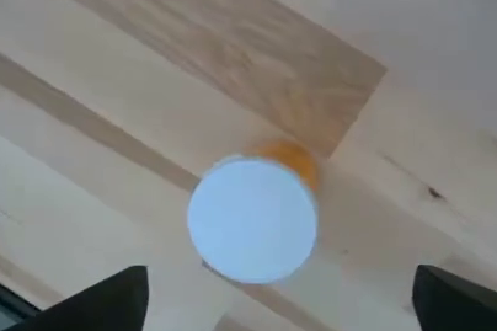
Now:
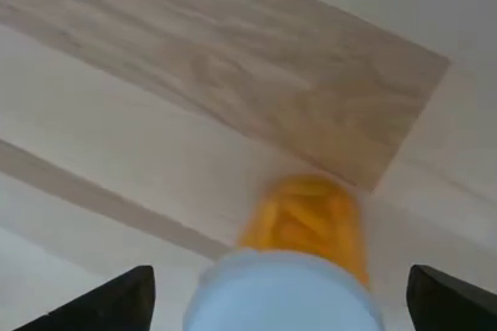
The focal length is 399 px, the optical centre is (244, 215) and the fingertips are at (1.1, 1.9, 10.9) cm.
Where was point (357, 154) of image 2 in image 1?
[320, 128]
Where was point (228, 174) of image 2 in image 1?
[224, 133]
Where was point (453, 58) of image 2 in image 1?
[389, 67]
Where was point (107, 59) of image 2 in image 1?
[150, 38]
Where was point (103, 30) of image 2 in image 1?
[152, 16]
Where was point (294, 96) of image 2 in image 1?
[281, 82]
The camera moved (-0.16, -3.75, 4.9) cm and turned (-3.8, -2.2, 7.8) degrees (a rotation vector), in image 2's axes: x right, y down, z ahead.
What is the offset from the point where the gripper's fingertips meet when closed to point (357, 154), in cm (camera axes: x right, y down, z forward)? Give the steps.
Match in image 1: (320, 128)
Lens distortion: small
Without the rotation = (320, 128) rotated by (3.8, 2.2, -7.8) degrees = (323, 88)
Disparity in y = 88 - 154 = -66 px
Pixels from centre = 88 - 215 = -127 px
Depth = (focal length * move down - pixels from centre * move ahead) / disparity = (399 * (-3.75) - (-127) * 4.9) / (-66) = (-1496.25 - (-622.3)) / (-66) = -873.95 / (-66) = 13.2 cm
Right of the camera = (x - centre x) * depth / focal length = (357 - 244) * 13.2 / 399 = 3.7 cm
Down from the camera = (y - centre y) * depth / focal length = (154 - 215) * 13.2 / 399 = -2.0 cm
From the fingertips = (right, down, depth) - fingertips = (3.7, -2.0, 13.2) - (1.1, 1.9, 10.9) = (2.6, -3.9, 2.3) cm
Is that point where the fingertips would close? no
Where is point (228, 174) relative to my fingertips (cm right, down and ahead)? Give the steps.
Match in image 1: (224, 133)
Lens distortion: small
Without the rotation = (224, 133) rotated by (3.8, 2.2, -7.8) degrees = (226, 108)
Disparity in y = 108 - 174 = -66 px
Pixels from centre = 108 - 215 = -107 px
Depth = (focal length * move down - pixels from centre * move ahead) / disparity = (399 * (-3.75) - (-107) * 4.9) / (-66) = (-1496.25 - (-524.3)) / (-66) = -971.95 / (-66) = 14.7 cm
Right of the camera = (x - centre x) * depth / focal length = (228 - 244) * 14.7 / 399 = -0.6 cm
Down from the camera = (y - centre y) * depth / focal length = (174 - 215) * 14.7 / 399 = -1.5 cm
From the fingertips = (right, down, depth) - fingertips = (-0.6, -1.5, 14.7) - (1.1, 1.9, 10.9) = (-1.7, -3.4, 3.8) cm
Is that point where the fingertips would close? no
